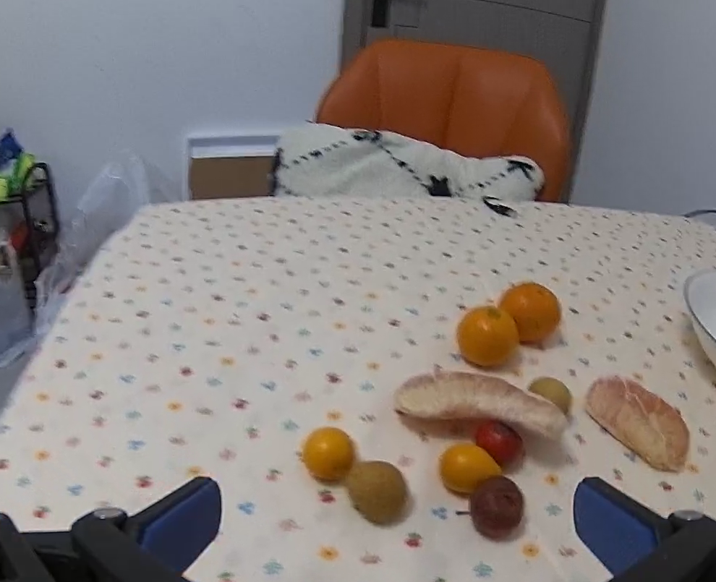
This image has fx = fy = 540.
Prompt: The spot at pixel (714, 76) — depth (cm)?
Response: About 111.3 cm

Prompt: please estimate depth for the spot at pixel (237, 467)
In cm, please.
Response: About 25.2 cm

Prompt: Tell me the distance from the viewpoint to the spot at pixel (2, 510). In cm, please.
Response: About 21.4 cm

